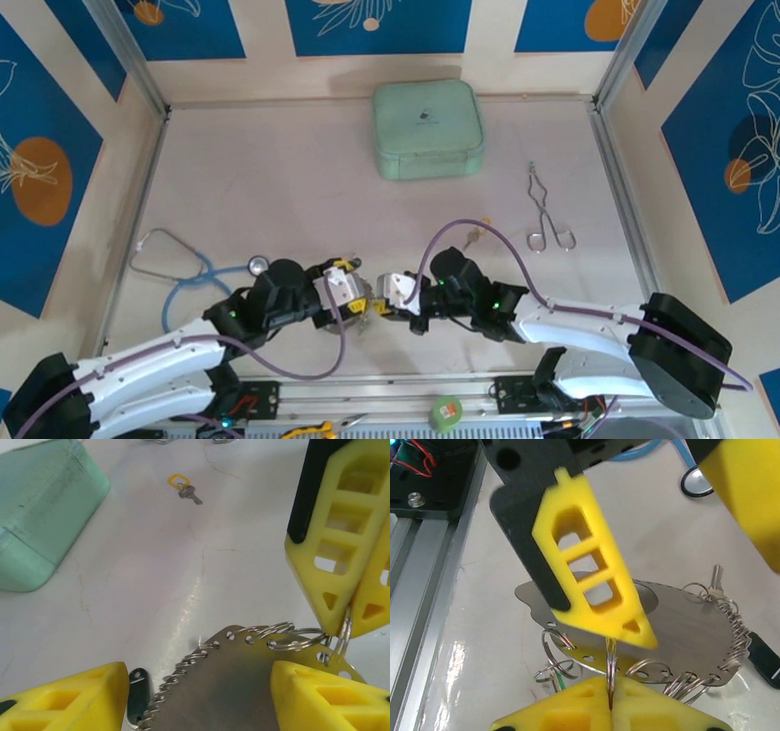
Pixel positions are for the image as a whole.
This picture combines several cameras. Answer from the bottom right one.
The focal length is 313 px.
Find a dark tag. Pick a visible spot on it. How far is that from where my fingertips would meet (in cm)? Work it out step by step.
Where the fingertips would meet: at (611, 693), depth: about 9.4 cm
Dark tag: at (769, 661), depth: about 22.1 cm
Forward = object depth - fingertip depth = 22.1 - 9.4 = 12.7 cm
Right of the fingertips: about 11.5 cm
Down from the fingertips: about 2.3 cm
Total distance = sqrt(forward^2 + right^2 + down^2) = sqrt(12.7^2 + 11.5^2 + 2.3^2) = 17.3 cm
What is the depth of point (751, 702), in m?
0.212
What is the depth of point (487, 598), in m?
0.232
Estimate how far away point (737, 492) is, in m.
0.123
